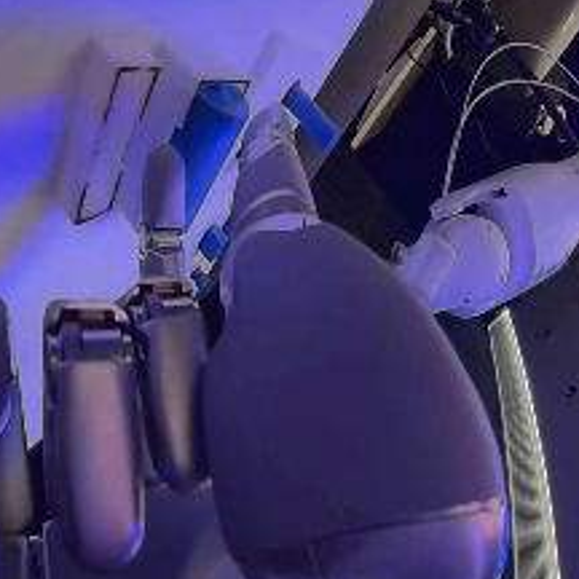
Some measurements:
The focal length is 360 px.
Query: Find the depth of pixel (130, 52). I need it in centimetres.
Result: Approximately 9.0 cm.
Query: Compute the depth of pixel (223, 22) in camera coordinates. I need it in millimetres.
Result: I'd say 132 mm.
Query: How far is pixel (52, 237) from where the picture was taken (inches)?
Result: It's about 4.9 in away.
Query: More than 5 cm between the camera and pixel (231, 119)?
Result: yes
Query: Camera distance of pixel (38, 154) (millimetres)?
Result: Around 91 mm.
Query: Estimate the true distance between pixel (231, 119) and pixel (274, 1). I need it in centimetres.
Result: It's about 6.9 cm.
